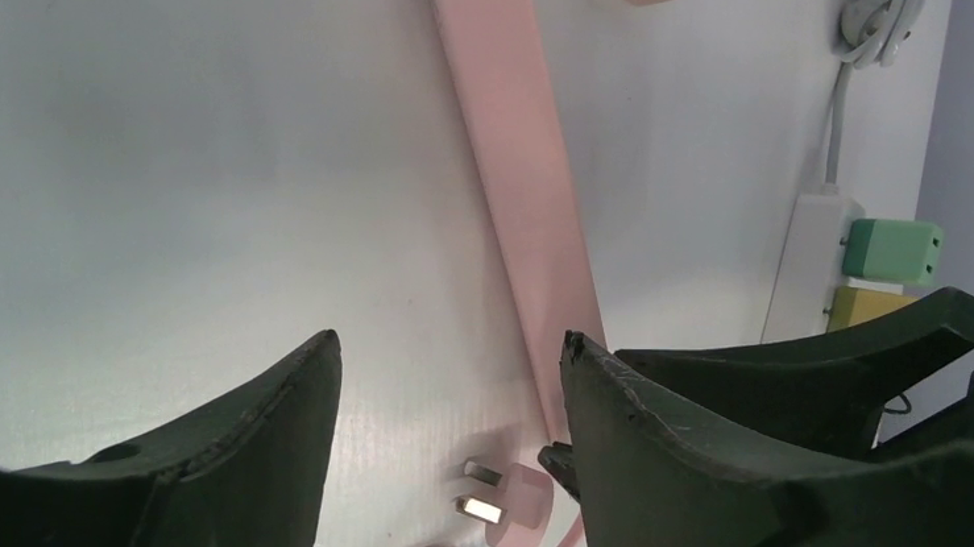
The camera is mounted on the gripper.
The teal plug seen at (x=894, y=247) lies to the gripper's right.
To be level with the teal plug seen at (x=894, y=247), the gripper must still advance seventeen centimetres.
